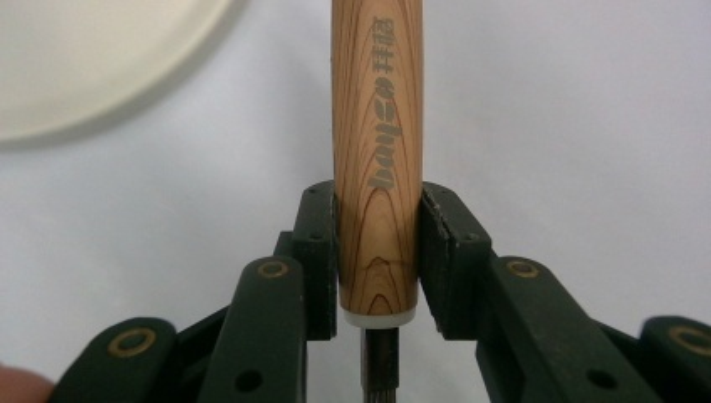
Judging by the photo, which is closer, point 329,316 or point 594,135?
point 329,316

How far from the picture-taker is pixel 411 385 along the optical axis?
0.468ft

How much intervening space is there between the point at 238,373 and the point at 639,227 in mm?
176

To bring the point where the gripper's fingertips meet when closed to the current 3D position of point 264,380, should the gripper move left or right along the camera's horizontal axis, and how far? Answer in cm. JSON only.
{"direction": "left", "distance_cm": 2.0}

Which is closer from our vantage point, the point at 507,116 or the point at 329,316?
the point at 329,316

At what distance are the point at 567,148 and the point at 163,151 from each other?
0.560 feet

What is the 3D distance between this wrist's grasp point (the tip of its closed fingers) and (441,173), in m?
0.053

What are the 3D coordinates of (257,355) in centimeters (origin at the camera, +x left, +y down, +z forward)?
(1.3, 2.1, 5.0)

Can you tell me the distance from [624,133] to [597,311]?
79 mm

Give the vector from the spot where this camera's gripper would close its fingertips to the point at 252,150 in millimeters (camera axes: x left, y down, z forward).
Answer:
(51, -30, 37)

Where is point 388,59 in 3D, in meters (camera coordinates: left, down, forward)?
(-0.008, -0.032, 0.082)

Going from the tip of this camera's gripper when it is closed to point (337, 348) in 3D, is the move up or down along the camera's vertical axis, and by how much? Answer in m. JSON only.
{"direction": "down", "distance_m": 0.049}

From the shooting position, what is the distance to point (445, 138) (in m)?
0.155

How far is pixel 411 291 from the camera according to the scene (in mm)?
86

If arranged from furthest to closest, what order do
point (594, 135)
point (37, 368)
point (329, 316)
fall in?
point (594, 135) → point (37, 368) → point (329, 316)

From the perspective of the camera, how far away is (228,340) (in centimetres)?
5.2

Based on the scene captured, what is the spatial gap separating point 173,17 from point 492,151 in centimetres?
14.0

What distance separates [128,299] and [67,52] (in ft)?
0.319

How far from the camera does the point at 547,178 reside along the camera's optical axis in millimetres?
156

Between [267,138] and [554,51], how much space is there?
133mm

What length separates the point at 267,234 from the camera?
146 millimetres

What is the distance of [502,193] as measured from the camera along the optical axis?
0.504ft

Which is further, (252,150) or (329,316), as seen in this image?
(252,150)

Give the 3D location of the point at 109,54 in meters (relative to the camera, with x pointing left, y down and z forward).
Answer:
(0.094, -0.057, 0.139)

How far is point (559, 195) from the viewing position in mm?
155

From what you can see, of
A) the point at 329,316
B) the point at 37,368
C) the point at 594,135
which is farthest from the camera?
the point at 594,135

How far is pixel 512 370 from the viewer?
0.061 meters
